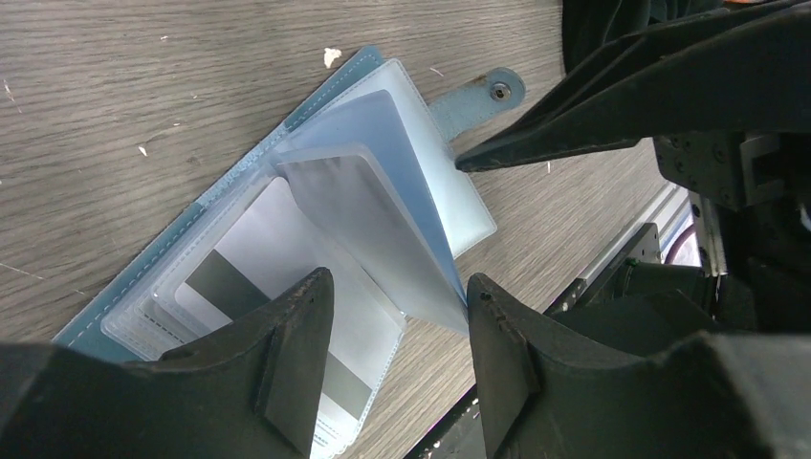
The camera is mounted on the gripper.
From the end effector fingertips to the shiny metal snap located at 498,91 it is 10 centimeters.
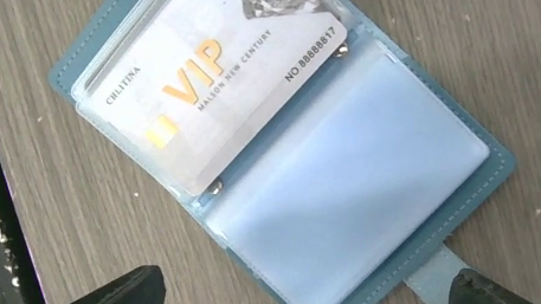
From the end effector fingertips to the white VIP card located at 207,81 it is 9 centimeters.
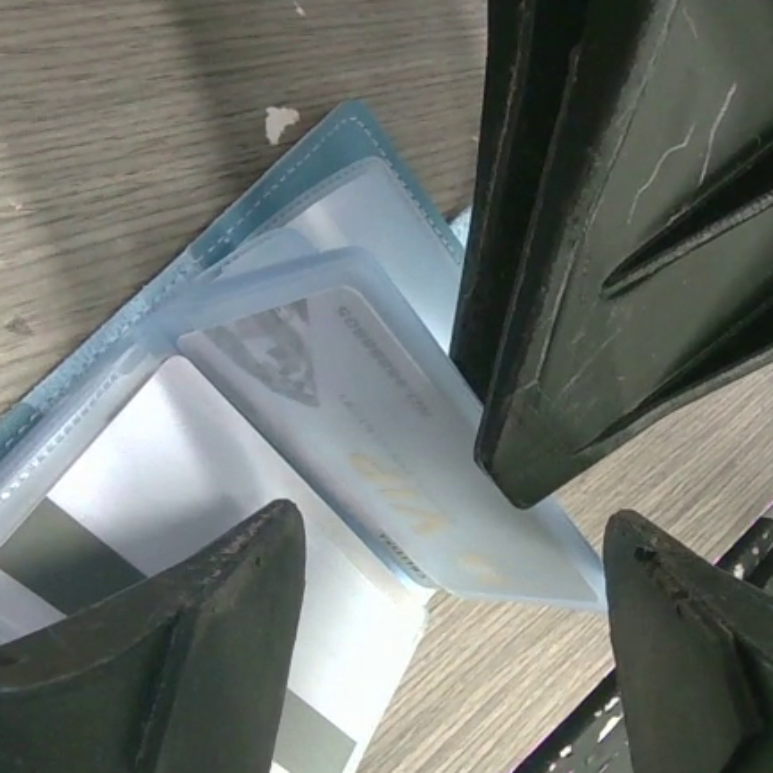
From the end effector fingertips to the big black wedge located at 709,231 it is 7 centimeters.
